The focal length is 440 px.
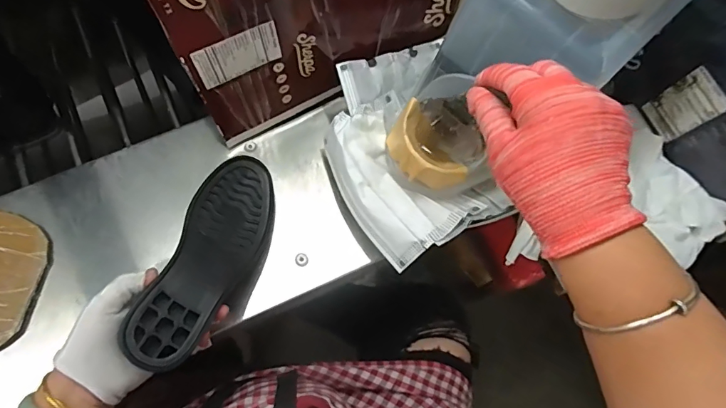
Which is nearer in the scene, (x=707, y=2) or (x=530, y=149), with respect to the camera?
(x=530, y=149)

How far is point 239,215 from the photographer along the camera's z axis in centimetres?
44.1

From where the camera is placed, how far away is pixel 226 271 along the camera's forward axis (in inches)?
15.94

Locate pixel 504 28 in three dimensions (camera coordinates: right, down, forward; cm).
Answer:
(11.1, -14.1, 37.3)

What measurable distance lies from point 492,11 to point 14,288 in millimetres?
518

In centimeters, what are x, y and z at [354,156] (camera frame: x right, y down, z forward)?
(-1.1, -4.8, 44.9)

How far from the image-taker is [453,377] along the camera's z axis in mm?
589

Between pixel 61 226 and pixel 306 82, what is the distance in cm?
31.4

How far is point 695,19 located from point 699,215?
18.7cm

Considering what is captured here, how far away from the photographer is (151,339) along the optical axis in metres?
0.354

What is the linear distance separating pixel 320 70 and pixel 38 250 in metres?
0.355

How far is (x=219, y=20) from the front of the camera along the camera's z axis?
36.3cm

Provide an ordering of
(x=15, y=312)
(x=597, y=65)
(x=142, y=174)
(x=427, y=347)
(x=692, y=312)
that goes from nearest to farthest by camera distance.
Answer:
(x=692, y=312) < (x=597, y=65) < (x=15, y=312) < (x=142, y=174) < (x=427, y=347)

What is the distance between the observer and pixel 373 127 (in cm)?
47.0

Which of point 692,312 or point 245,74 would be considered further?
point 245,74

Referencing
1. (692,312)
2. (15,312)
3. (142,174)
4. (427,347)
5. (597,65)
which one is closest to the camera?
(692,312)

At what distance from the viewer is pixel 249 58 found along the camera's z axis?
41.2 cm

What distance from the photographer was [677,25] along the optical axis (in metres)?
0.439

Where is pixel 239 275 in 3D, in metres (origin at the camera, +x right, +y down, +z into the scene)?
(-0.120, 0.069, 0.411)

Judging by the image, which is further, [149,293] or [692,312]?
[149,293]

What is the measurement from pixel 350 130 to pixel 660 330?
30.4cm

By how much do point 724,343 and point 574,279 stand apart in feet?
0.245

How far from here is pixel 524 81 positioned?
28.2cm
